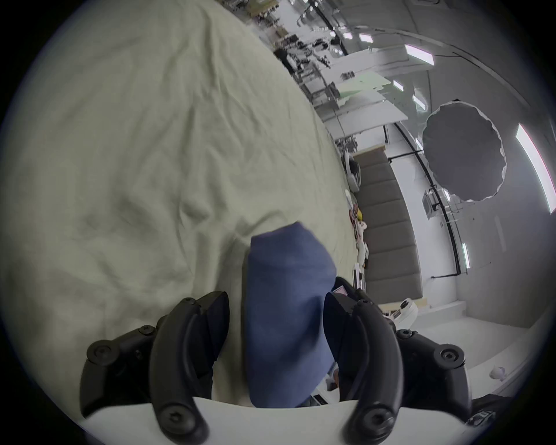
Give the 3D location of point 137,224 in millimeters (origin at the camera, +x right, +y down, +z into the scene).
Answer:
(-76, 0, 68)

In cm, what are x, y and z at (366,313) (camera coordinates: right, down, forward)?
(4.5, 4.6, 6.8)

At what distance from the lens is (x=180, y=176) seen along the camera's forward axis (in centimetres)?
9.8

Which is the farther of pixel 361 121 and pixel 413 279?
pixel 361 121

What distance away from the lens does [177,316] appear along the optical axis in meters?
0.062

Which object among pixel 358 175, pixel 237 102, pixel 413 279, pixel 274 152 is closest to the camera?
pixel 237 102

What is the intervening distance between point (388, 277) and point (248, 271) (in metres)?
0.968

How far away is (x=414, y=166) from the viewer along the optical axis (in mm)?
5461

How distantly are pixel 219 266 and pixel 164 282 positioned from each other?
0.139 ft

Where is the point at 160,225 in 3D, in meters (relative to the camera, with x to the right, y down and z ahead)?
(-0.068, 0.001, 0.081)

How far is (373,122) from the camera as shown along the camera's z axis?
222.5cm

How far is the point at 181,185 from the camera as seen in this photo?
9.8 cm

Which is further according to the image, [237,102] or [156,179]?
[237,102]

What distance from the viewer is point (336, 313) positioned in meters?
0.090

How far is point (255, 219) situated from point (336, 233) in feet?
1.099

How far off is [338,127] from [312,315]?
3.457m

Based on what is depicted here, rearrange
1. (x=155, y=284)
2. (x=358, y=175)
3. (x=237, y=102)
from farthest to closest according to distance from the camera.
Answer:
(x=358, y=175) → (x=237, y=102) → (x=155, y=284)

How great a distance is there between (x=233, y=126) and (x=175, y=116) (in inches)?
2.97

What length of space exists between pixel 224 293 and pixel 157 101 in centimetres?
15.6

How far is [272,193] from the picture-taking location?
19.6 cm

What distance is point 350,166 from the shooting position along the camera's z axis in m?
1.061

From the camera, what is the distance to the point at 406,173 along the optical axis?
18.534 ft
